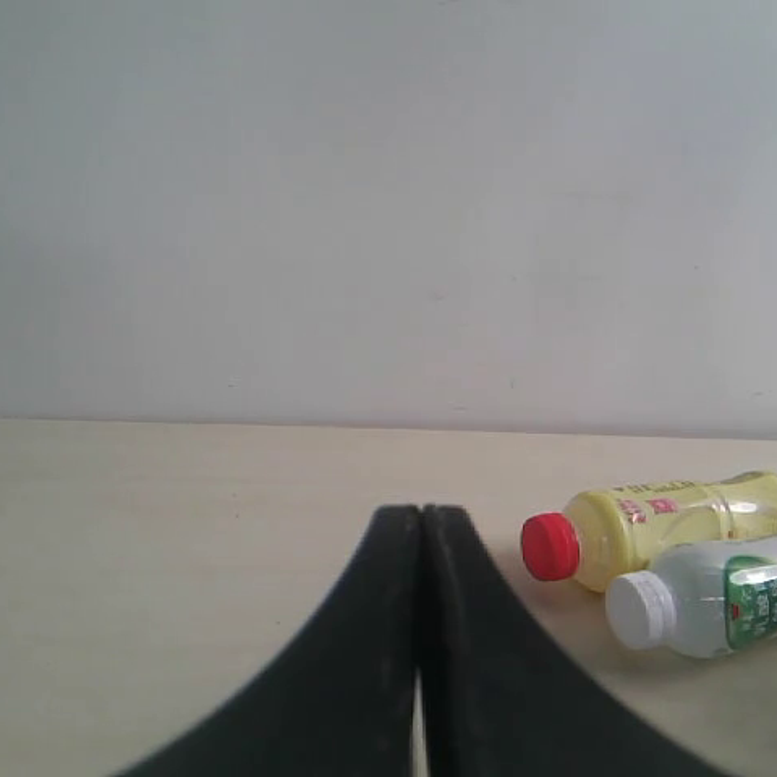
**Question:** A cursor meant for the white bottle at pixel (708, 599) was placed on the red cap at pixel (549, 546) by mistake. Which direction, as seen in this photo, corrects it: right or left?
(a) right
(b) left
**Answer:** a

**Question:** If this photo were cut into a left photo and a right photo, which one, left or right, would the yellow bottle at pixel (611, 530) mostly be missing from?
(a) right
(b) left
**Answer:** b

**Question:** With the camera turned upside down around its lens axis, which side of the yellow bottle at pixel (611, 530) would the green label at pixel (766, 599) be on, left or right?
(a) right
(b) left
**Answer:** b

**Question:** Measuring how far the white bottle at pixel (708, 599) is from the red cap at pixel (549, 546), with the tape's end hooked on the red cap at pixel (549, 546), which way does the tape run across the photo: left or right?
(a) left
(b) right
**Answer:** b

